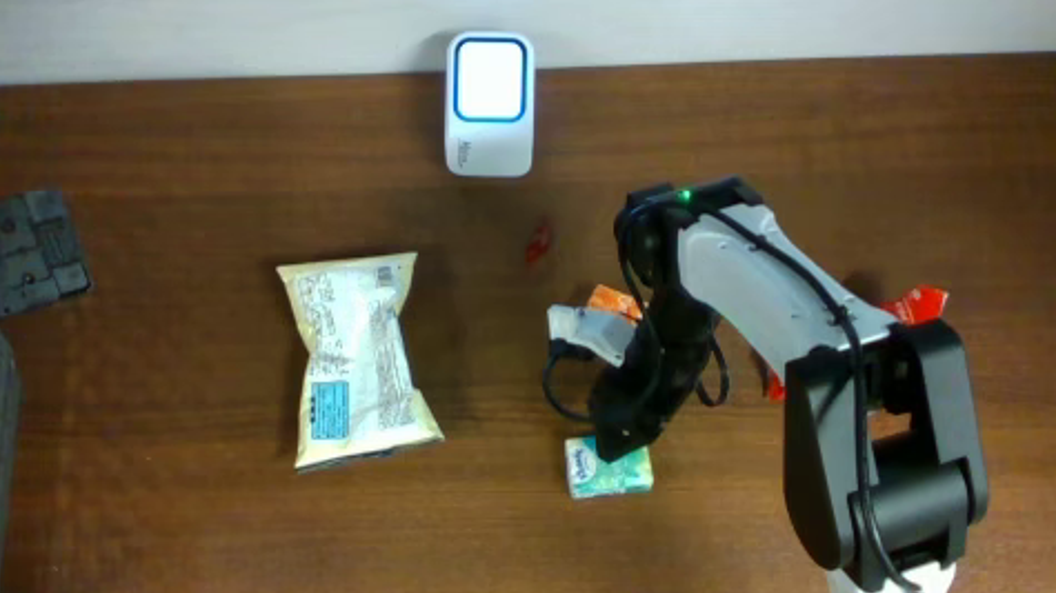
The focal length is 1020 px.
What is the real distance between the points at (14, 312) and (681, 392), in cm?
50.5
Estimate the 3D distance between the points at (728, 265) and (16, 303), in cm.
43.5
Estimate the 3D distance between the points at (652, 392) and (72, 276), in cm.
44.8
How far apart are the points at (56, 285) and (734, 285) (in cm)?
41.6
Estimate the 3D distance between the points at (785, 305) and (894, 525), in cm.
13.9
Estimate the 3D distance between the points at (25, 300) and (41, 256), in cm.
2.8
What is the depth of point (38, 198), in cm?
61.5
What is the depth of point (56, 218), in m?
0.619
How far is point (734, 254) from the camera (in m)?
0.652
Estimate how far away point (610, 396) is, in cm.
82.5
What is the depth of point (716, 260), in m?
0.665
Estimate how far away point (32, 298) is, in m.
0.596
